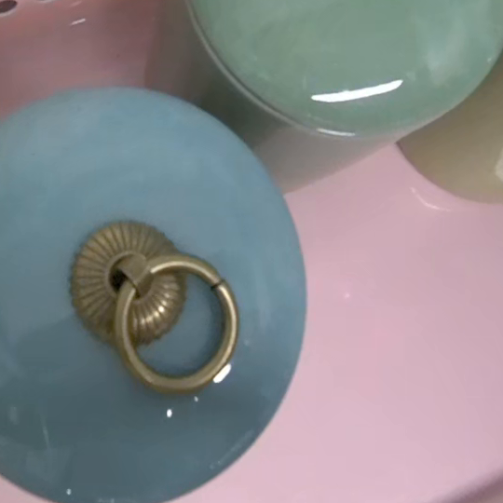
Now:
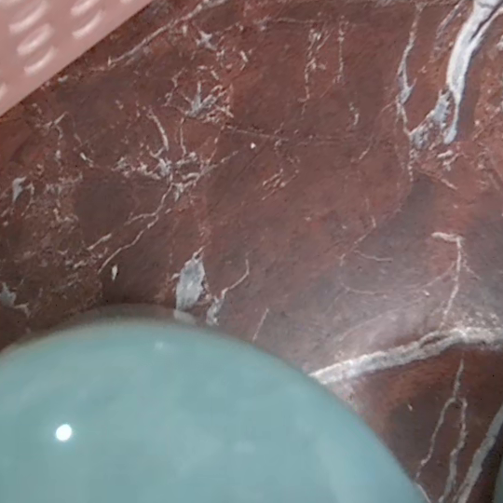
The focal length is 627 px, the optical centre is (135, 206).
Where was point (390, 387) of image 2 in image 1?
out of view
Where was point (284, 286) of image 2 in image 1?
out of view
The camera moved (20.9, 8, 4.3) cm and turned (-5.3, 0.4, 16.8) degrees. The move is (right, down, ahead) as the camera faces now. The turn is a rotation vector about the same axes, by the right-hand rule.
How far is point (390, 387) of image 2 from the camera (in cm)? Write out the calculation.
Same point in image 1: out of view, so can't triangulate
Estimated depth ≈ 17.5 cm
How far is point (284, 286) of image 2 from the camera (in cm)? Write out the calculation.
Same point in image 1: out of view, so can't triangulate
Estimated depth ≈ 17.6 cm
